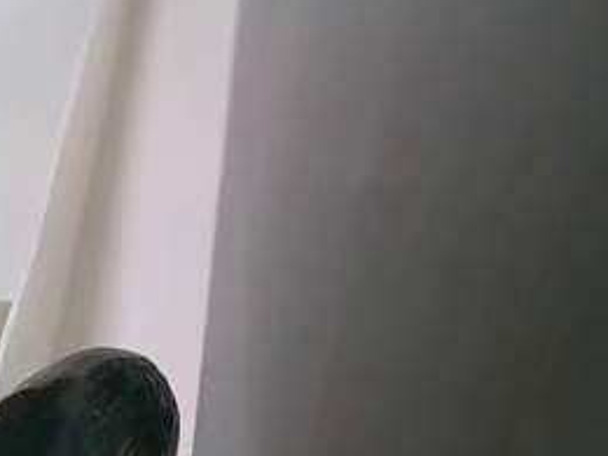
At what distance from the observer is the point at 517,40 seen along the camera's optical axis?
48 millimetres

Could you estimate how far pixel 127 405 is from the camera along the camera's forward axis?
0.081 metres

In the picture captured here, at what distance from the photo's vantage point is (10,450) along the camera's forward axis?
0.068 metres

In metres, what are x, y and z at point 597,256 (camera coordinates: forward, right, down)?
(0.052, 0.016, 0.002)

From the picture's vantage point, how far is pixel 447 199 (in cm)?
5.1

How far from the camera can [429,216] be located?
0.165ft

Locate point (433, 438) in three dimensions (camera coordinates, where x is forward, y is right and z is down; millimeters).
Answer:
(57, 8, 13)

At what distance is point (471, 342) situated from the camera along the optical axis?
2.14 inches

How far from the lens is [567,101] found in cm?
5.0

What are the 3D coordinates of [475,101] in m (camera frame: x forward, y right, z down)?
(0.048, 0.009, -0.006)

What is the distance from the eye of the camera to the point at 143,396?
8.4 cm

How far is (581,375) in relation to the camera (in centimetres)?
5.5
